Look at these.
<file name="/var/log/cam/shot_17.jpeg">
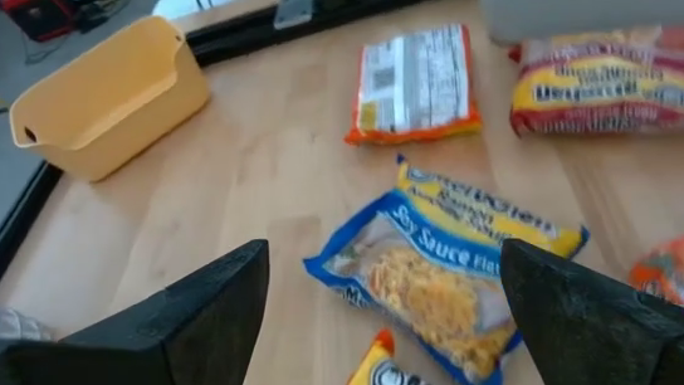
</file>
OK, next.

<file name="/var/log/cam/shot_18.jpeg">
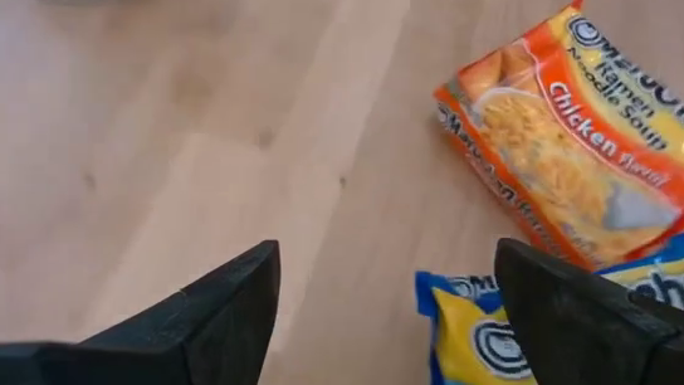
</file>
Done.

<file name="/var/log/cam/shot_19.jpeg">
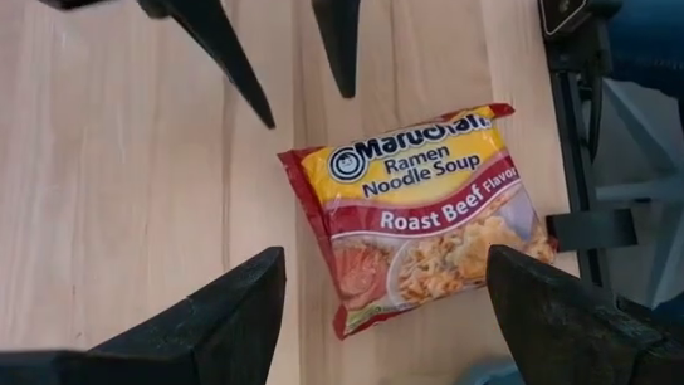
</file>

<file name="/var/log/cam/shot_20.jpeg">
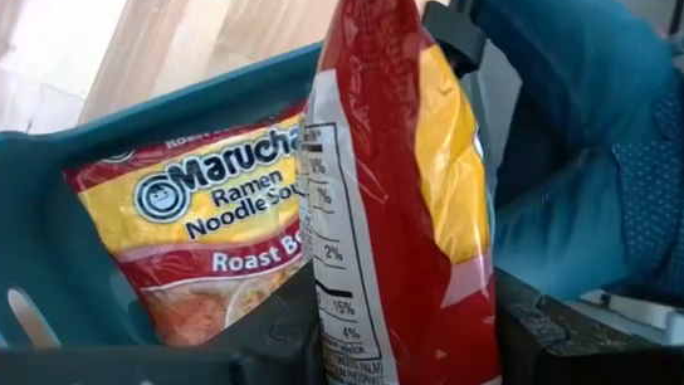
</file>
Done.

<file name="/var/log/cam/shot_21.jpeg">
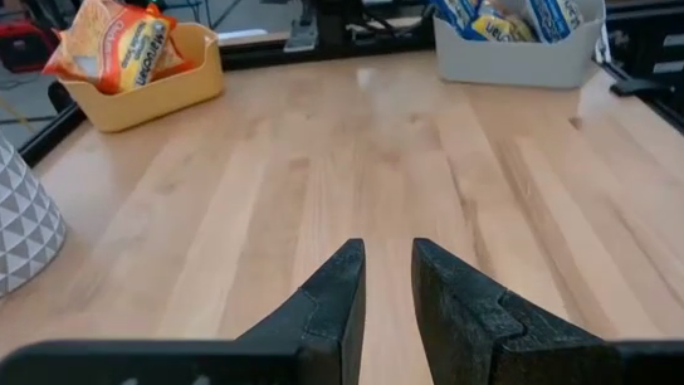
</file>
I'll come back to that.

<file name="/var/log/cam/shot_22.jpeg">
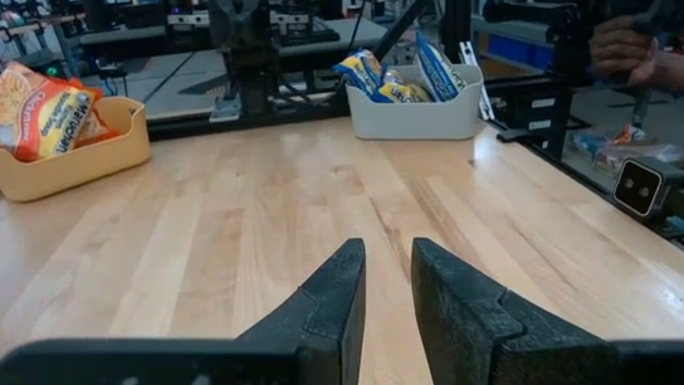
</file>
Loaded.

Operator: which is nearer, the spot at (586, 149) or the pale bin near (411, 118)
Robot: the pale bin near (411, 118)
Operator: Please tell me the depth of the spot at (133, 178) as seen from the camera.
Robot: 56.4 cm
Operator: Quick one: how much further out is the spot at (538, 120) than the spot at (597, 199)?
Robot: 36.4 cm
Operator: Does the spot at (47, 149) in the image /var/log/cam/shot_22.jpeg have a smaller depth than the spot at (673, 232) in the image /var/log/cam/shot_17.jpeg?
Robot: no
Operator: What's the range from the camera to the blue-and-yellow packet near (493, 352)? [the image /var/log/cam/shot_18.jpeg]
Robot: 13.3 cm
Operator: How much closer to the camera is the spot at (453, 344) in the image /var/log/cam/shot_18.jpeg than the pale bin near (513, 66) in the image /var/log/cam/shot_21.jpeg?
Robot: 35.3 cm
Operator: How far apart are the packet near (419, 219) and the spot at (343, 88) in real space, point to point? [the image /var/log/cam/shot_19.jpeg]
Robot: 8.2 cm
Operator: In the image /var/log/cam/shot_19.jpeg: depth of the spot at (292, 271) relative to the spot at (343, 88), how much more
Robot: 5.0 cm
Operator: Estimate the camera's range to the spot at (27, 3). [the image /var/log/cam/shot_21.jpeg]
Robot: 353.5 cm
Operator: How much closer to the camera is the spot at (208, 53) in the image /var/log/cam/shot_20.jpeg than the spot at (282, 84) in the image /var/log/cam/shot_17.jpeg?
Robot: 24.3 cm
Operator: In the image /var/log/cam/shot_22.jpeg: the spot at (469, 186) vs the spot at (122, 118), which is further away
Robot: the spot at (122, 118)
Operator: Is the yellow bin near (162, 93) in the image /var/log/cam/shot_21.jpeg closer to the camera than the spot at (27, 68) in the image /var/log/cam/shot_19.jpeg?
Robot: no
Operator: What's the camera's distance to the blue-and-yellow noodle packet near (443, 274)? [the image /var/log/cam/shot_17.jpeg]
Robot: 21.9 cm
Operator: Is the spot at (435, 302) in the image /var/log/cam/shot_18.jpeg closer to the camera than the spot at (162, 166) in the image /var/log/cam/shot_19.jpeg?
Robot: yes
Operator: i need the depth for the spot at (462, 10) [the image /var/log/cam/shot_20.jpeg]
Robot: 30.2 cm
